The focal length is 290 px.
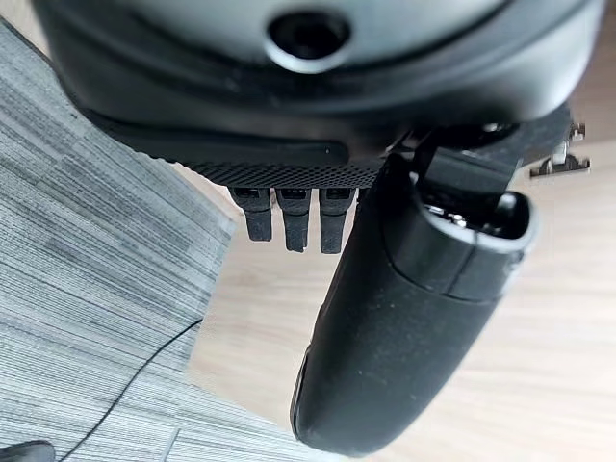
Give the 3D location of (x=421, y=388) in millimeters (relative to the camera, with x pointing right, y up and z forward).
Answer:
(21, -31, 62)

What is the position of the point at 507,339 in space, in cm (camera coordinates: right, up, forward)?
(18.2, -9.6, 28.8)

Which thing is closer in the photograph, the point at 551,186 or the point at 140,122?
the point at 140,122

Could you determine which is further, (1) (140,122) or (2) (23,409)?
(2) (23,409)

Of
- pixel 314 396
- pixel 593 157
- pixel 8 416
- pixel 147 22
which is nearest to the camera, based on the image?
pixel 147 22

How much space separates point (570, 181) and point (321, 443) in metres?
0.372

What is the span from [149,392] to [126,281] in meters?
0.243

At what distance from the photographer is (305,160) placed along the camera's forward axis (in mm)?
64

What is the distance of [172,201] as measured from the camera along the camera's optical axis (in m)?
0.663

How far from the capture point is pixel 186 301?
685 millimetres

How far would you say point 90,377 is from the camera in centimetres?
54.7

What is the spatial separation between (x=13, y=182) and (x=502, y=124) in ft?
2.235

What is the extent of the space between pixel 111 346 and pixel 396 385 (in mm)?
687

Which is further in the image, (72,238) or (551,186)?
(72,238)

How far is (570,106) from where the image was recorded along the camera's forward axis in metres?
0.333

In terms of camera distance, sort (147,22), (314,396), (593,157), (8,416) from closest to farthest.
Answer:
(147,22) < (314,396) < (593,157) < (8,416)

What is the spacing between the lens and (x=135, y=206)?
60.4 centimetres

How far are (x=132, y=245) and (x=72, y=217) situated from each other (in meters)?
0.109

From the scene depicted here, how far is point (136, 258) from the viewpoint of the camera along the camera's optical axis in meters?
0.605

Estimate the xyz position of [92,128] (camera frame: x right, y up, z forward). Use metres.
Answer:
(-0.432, 0.214, 0.552)

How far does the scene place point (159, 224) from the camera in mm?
641

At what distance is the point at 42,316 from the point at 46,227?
0.151 meters

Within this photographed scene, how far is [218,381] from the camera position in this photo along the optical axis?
0.520 m
